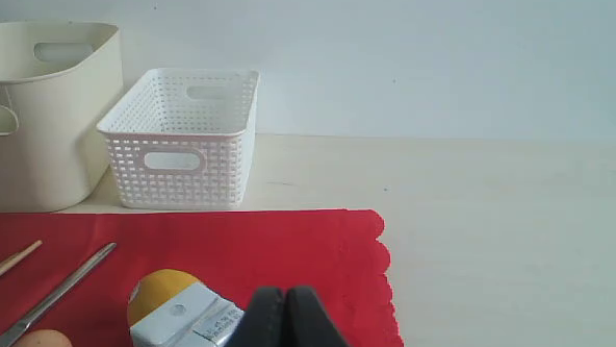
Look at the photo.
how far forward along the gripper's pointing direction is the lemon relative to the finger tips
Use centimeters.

approximately 19.8 cm

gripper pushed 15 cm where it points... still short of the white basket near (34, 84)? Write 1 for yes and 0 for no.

1

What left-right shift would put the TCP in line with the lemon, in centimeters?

7.8 cm left

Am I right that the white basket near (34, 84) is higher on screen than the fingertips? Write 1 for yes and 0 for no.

1

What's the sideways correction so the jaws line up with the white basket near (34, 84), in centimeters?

21.2 cm left

